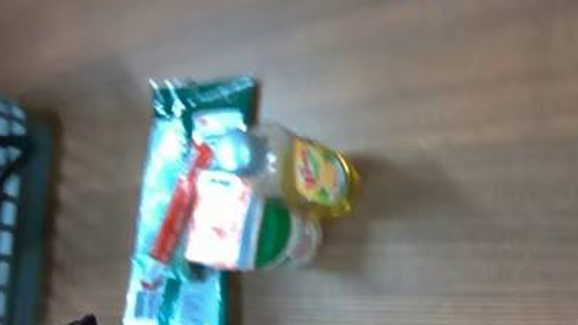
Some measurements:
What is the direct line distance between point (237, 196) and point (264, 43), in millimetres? Looks like 224 mm.
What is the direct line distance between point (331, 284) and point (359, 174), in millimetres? Looks like 104 mm.
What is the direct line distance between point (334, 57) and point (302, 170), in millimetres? Looks like 171 mm.
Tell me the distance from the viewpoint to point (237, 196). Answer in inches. The camera is 15.3 in from point (237, 196).
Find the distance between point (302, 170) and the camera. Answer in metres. Roughly 0.372 m from the viewpoint.
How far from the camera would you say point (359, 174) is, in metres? Roughly 0.457 m.
